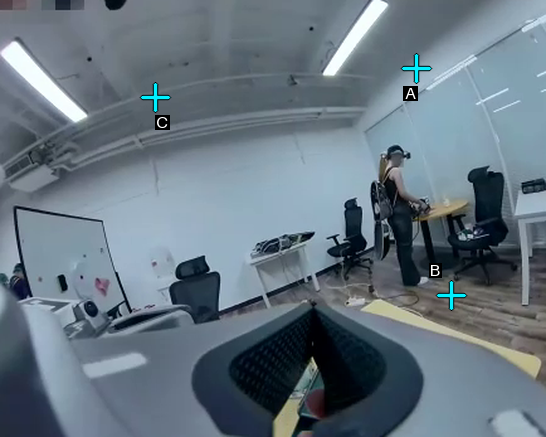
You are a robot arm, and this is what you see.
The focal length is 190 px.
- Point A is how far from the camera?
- ~1.62 metres.
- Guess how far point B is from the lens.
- ~1.20 metres.
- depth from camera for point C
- ~2.45 metres.
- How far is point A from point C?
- ~3.78 metres.
